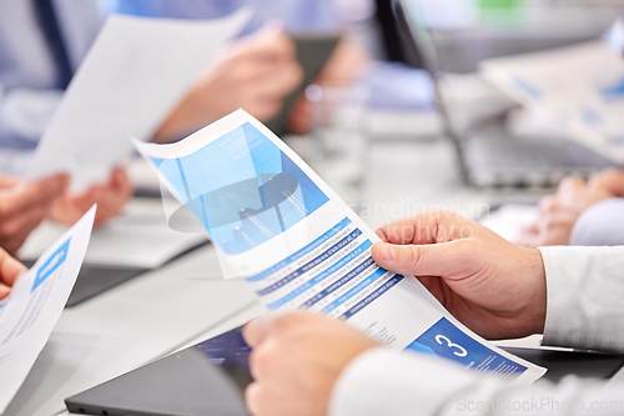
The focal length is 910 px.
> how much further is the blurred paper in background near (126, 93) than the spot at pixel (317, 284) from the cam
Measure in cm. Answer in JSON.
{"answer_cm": 30.4}
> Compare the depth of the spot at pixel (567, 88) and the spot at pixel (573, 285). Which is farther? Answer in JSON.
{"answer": "spot at pixel (567, 88)"}
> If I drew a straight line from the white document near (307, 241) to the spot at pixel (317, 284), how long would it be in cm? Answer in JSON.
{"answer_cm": 2.8}
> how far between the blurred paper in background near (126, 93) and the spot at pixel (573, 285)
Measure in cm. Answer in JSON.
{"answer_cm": 45.0}
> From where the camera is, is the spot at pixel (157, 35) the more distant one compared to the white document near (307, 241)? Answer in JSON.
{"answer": true}
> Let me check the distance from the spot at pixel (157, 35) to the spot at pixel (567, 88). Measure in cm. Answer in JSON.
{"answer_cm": 46.1}
